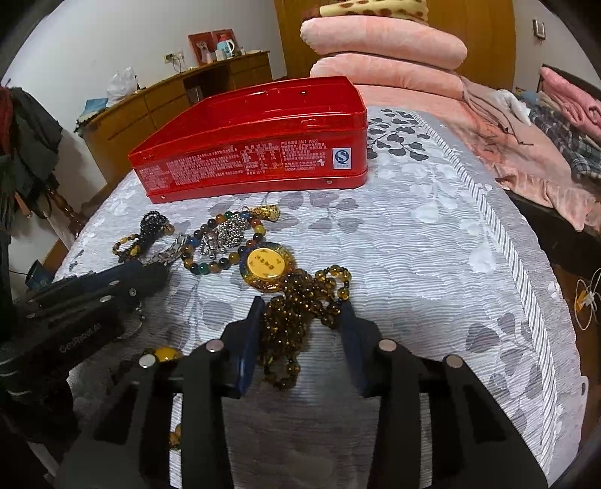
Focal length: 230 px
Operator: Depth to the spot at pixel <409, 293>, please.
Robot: About 12.3 centimetres.
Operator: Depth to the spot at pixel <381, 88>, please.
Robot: About 66.3 centimetres.
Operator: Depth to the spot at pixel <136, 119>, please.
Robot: About 107.3 centimetres.
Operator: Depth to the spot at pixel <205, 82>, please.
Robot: About 160.2 centimetres.
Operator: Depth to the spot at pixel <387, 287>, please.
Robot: About 12.8 centimetres.
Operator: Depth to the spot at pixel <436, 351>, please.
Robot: About 9.7 centimetres.
